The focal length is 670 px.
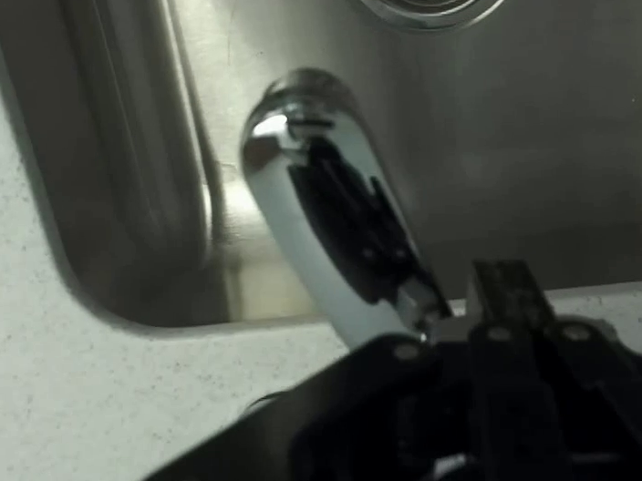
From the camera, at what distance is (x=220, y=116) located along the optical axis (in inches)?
16.87

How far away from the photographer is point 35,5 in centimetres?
32.0

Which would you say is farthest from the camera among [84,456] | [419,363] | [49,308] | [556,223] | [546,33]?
[556,223]

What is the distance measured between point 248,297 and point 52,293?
0.10 m

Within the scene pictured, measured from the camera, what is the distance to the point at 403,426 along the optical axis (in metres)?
0.12

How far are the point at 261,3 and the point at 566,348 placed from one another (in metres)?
0.34

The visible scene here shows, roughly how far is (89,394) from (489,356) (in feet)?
0.85

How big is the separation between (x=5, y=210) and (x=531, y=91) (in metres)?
0.30

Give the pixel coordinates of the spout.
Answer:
(331, 204)

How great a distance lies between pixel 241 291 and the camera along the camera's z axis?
1.228ft

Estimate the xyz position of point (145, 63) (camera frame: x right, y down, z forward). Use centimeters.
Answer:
(-10.3, -10.5, 40.1)

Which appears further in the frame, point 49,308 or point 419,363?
point 49,308

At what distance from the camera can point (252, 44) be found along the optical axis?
413 mm

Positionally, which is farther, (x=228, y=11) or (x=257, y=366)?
(x=228, y=11)

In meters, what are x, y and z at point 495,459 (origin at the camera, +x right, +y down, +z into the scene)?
(0.023, 0.028, 0.086)

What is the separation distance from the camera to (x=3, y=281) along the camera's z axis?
0.31 meters

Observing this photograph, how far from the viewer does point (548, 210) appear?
0.43 m

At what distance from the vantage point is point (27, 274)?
1.006ft
